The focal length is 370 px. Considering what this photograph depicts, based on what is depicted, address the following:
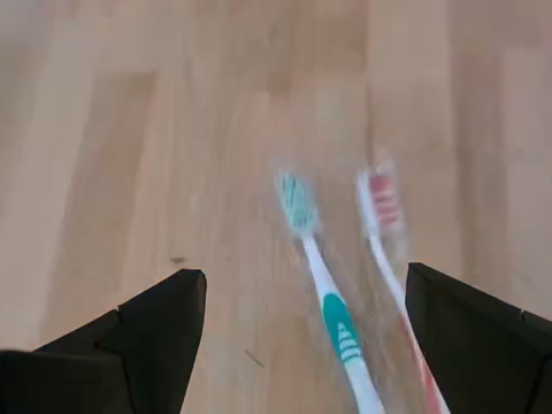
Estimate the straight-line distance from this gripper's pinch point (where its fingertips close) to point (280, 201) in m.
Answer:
0.113

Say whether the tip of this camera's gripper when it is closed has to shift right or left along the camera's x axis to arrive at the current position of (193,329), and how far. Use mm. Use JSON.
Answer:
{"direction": "left", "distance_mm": 29}

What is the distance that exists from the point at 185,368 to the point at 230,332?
0.398 feet

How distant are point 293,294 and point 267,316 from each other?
0.019 meters

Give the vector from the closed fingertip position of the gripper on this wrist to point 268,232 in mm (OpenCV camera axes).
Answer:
(-13, -5, 107)

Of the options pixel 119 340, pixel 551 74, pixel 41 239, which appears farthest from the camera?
pixel 41 239

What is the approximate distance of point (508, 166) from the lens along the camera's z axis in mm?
204

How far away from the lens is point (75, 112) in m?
0.263

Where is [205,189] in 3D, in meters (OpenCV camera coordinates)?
(-0.044, -0.011, 0.230)

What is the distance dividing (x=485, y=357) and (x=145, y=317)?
0.066 m

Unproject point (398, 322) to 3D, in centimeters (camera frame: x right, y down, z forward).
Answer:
(6.3, 6.0, 19.2)

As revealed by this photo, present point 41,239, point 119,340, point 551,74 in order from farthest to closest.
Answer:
point 41,239
point 551,74
point 119,340

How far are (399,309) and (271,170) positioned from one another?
0.106 m

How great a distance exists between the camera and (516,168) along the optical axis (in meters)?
0.203

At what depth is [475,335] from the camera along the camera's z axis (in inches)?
2.98

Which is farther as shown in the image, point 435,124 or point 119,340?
point 435,124

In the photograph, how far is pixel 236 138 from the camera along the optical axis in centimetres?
23.6

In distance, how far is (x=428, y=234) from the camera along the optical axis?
0.201m

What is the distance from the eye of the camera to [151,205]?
23.3cm

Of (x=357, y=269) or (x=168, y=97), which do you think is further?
(x=168, y=97)

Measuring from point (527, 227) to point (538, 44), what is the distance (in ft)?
0.365

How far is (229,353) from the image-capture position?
201 millimetres

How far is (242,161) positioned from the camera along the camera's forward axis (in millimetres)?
231

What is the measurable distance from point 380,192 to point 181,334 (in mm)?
156

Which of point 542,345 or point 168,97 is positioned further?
point 168,97

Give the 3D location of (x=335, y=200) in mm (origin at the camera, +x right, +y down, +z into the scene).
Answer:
(34, -4, 215)

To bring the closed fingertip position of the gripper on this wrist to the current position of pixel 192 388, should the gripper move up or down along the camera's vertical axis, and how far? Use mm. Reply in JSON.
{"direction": "down", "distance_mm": 78}
